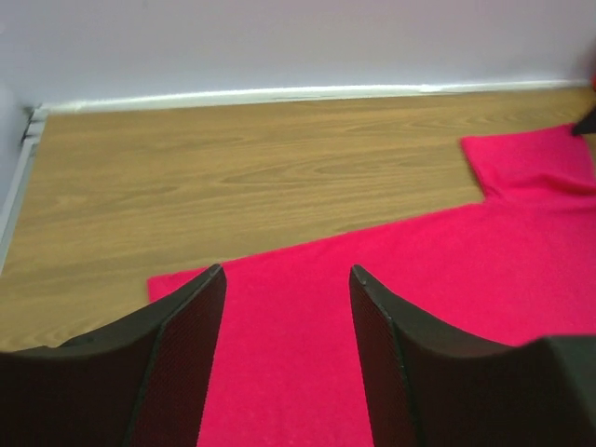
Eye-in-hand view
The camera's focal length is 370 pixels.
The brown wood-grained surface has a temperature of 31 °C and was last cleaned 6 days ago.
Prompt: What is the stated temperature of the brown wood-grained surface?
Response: The stated temperature of the surface is 31 °C.

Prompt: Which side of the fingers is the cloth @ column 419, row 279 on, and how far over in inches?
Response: 5.4 to the right

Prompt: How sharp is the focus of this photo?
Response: Soft and slightly blurry

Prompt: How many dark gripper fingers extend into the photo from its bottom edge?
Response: There are two dark gripper fingers extending from the bottom edge.

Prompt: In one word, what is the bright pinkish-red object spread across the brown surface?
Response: Cloth

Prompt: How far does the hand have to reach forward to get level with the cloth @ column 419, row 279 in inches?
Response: 5.2

